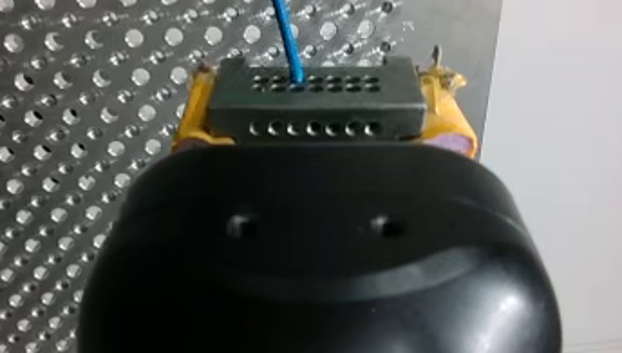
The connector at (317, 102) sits five inches from the camera.
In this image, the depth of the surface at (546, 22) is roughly eighteen inches.
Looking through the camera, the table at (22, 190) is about twelve inches away.
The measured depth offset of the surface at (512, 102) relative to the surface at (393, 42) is eight inches.
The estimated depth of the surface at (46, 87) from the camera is eleven inches.
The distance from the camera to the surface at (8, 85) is eleven inches.
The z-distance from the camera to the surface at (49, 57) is eleven inches.
